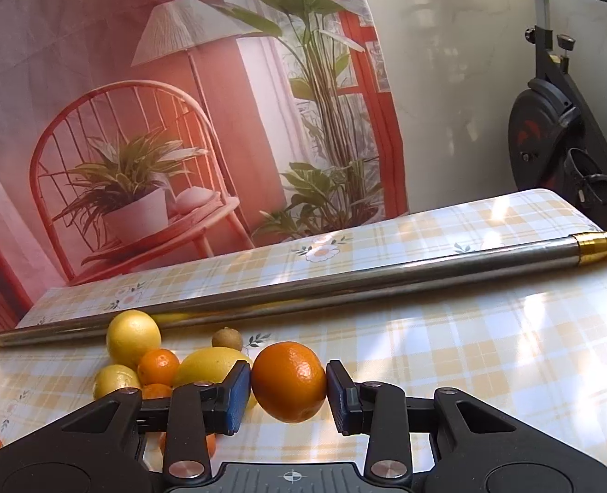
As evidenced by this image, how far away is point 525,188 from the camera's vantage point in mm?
1031

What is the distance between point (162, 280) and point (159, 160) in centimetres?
31.6

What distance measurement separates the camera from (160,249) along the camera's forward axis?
705mm

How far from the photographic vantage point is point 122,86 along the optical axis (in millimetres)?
558

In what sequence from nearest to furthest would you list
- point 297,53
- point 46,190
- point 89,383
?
1. point 89,383
2. point 46,190
3. point 297,53

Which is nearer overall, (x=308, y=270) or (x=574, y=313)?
(x=574, y=313)

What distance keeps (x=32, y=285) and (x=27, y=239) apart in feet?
0.34

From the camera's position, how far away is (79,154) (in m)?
0.56

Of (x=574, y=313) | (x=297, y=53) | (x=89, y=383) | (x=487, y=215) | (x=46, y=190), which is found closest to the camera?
(x=574, y=313)

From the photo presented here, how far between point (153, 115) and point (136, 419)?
674 millimetres

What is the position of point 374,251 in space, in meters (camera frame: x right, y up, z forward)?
(0.077, -0.005, 0.369)

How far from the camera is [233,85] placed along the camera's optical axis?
26.48 inches

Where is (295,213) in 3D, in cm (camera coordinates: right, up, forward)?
(-2.0, 8.4, 86.0)

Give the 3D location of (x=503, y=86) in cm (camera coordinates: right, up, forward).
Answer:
(78.5, 65.5, 108.5)

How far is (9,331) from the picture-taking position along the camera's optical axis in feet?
1.33

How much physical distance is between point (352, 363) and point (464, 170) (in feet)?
4.21

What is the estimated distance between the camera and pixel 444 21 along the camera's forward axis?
1.00 m

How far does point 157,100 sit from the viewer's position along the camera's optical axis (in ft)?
1.99

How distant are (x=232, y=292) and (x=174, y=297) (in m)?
0.12

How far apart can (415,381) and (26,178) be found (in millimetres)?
736

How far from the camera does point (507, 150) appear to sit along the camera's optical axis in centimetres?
121.1

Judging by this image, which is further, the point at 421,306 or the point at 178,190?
the point at 178,190

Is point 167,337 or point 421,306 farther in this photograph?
point 167,337
